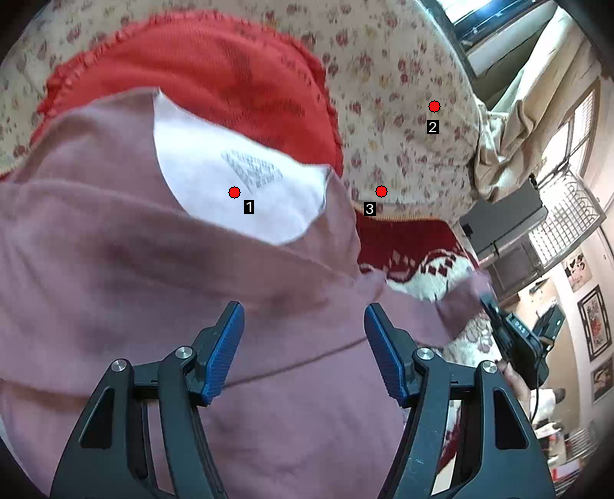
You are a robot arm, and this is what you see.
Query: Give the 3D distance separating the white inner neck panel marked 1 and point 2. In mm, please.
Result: 509
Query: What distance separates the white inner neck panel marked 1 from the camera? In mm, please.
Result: 169
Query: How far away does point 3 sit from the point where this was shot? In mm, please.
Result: 447
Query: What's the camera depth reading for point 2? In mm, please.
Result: 404
